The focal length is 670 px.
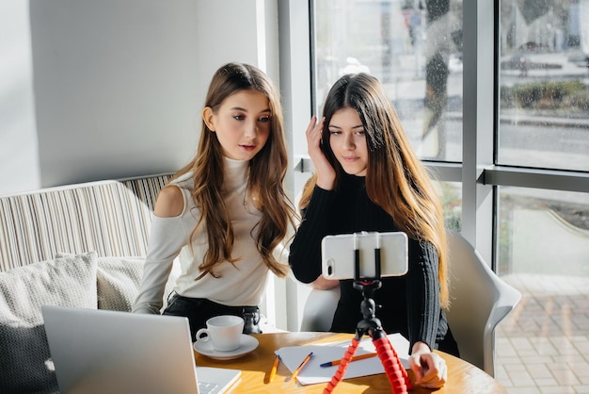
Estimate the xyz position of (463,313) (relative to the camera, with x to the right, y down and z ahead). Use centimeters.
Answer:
(54, 37, 215)

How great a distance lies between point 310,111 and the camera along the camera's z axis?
126 inches

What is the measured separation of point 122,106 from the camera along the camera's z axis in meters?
2.78

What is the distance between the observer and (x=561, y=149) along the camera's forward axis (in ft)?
7.80

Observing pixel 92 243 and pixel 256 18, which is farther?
pixel 256 18

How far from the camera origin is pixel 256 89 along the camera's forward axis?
203 cm

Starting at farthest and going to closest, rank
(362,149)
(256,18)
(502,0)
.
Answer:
(256,18), (502,0), (362,149)

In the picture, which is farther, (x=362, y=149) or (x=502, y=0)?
(x=502, y=0)

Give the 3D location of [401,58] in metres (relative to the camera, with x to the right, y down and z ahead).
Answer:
(0.45, -0.58, 2.83)

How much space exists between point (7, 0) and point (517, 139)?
6.26 ft

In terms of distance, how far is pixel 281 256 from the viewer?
2.13m

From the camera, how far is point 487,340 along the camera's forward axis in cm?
189

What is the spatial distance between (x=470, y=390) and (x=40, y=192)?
5.39 feet

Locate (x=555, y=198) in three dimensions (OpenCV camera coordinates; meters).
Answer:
(0.94, 0.01, 2.41)

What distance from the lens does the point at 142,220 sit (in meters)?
2.70

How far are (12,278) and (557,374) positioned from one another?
198 cm

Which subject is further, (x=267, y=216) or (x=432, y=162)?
(x=432, y=162)

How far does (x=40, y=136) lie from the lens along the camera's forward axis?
249 cm

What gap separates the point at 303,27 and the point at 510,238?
1.35m

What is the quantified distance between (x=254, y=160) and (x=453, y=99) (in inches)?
38.1

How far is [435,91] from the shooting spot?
8.91 ft

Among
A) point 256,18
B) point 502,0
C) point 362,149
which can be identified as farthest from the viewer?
point 256,18

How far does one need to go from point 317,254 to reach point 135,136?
46.3 inches
